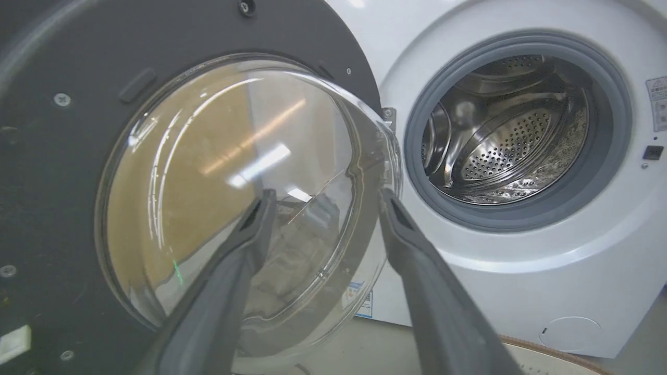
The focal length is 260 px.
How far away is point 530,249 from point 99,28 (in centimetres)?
64.4

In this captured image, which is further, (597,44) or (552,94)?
(552,94)

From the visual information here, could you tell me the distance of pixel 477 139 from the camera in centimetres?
75.3

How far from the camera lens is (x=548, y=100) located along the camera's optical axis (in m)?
0.661

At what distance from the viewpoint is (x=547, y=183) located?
1.517ft

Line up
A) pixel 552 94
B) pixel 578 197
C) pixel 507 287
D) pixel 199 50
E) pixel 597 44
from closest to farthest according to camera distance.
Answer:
pixel 199 50 < pixel 597 44 < pixel 578 197 < pixel 507 287 < pixel 552 94

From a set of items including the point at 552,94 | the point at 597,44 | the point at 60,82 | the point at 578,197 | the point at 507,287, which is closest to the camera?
the point at 60,82

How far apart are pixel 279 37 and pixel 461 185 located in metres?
0.767

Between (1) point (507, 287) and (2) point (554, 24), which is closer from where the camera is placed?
(2) point (554, 24)

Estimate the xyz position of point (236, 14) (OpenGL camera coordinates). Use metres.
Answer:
(-0.074, 0.132, -0.198)

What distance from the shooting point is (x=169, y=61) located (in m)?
0.175

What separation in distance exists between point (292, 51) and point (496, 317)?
635 millimetres

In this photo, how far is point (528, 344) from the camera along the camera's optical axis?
1.388 feet

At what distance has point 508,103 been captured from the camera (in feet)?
2.282

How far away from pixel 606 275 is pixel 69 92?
74.2cm

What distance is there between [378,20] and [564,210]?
1.471ft

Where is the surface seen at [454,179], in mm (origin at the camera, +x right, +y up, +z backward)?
(403, 4, -823)

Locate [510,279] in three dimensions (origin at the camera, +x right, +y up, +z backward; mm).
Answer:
(350, -192, -480)

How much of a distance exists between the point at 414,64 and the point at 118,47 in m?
0.384

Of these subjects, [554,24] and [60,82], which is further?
[554,24]

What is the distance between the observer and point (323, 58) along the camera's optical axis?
0.274 meters

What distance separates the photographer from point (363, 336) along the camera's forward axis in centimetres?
62.7

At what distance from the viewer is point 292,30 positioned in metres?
0.239
